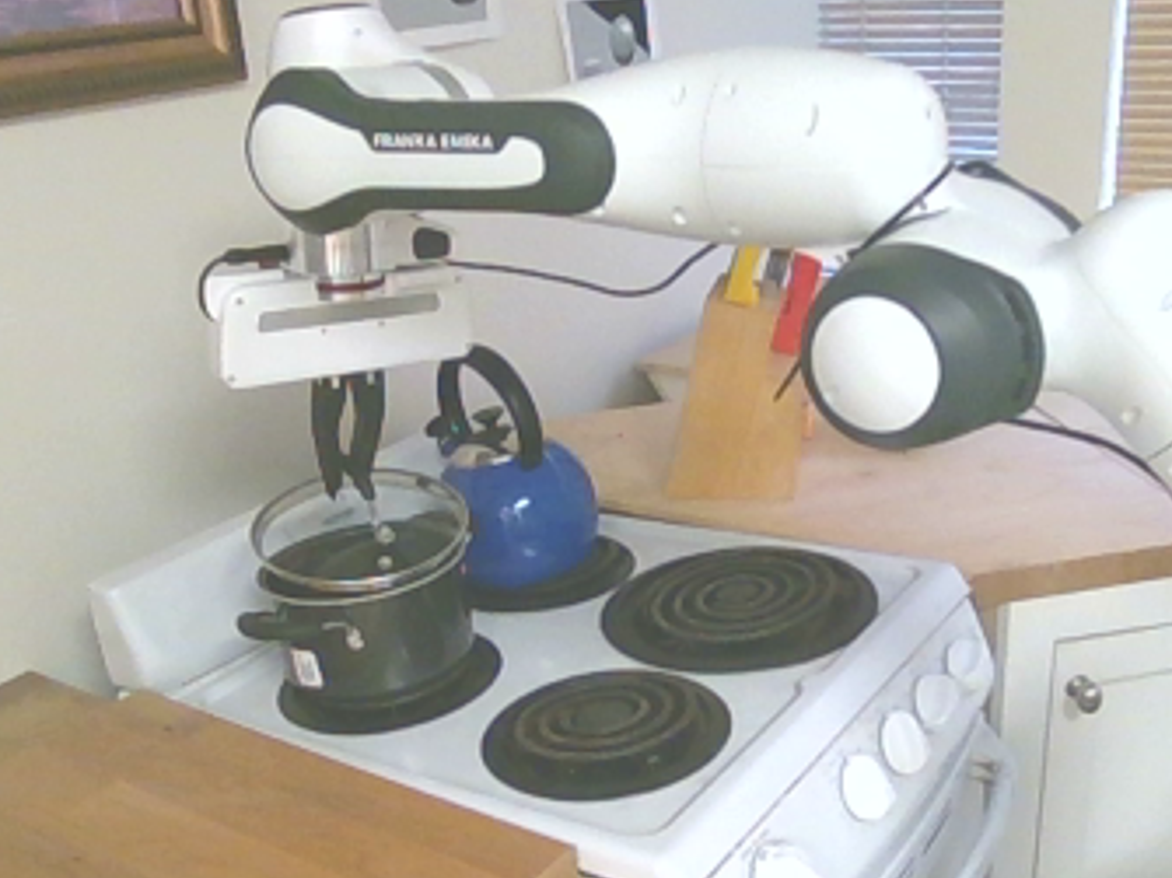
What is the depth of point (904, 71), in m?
0.712
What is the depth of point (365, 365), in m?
1.039
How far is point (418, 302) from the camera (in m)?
1.044
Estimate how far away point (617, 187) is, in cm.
76.6
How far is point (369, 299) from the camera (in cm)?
102.3
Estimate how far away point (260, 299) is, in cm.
97.9
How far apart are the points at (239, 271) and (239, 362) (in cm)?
6.4
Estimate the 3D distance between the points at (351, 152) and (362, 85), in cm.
5.5
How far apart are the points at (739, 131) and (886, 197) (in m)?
0.085
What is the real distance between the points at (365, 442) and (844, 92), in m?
0.497
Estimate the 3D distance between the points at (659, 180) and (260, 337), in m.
0.361
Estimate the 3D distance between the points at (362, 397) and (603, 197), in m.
0.347
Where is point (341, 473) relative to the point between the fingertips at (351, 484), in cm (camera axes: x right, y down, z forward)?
-0.4, -0.7, -2.0
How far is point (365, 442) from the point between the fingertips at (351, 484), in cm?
4.0
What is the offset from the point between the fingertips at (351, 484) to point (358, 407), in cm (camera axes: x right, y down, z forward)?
1.1, -5.7, -3.3
